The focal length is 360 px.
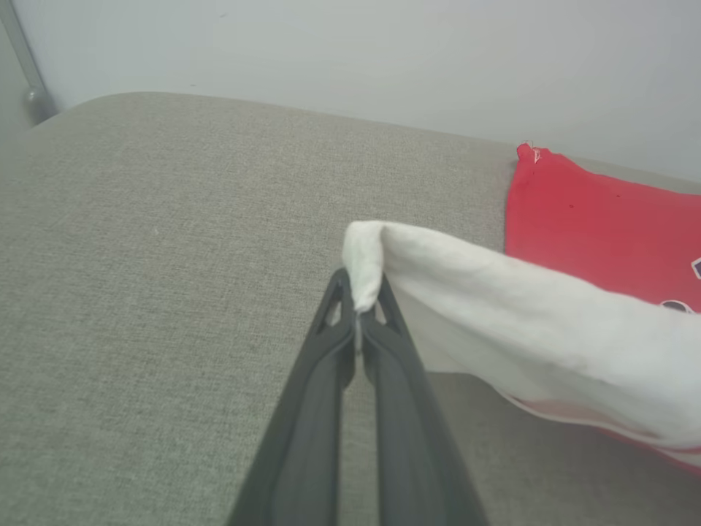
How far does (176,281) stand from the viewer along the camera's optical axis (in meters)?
0.207

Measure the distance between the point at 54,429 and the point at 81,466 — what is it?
0.072 ft

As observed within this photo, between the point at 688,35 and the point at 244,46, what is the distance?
2.156 ft

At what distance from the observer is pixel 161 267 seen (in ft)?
0.698

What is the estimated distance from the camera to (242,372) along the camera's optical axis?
17.5 cm

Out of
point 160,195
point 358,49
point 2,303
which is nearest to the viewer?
point 2,303

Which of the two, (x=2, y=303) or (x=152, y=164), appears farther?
(x=152, y=164)

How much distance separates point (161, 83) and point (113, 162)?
0.413m

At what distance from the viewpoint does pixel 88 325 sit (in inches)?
7.31

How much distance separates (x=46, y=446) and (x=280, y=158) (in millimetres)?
240

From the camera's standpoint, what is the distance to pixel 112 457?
0.494 ft

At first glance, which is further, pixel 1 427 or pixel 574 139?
pixel 574 139

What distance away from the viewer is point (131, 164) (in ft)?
0.937

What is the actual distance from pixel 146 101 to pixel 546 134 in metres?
0.586

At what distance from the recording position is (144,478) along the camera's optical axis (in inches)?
5.79

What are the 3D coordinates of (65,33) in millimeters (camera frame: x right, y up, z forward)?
(-460, 369, 566)

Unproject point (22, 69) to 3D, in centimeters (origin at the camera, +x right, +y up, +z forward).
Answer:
(-54.1, 31.9, 57.9)

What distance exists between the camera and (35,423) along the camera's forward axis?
6.13 inches

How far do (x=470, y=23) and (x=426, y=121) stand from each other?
15.5 cm

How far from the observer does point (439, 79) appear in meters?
0.540

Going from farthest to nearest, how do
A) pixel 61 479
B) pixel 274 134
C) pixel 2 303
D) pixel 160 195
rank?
pixel 274 134, pixel 160 195, pixel 2 303, pixel 61 479

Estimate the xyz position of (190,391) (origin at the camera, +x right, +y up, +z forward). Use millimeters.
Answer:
(-73, -59, 168)

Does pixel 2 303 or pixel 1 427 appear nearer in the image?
pixel 1 427
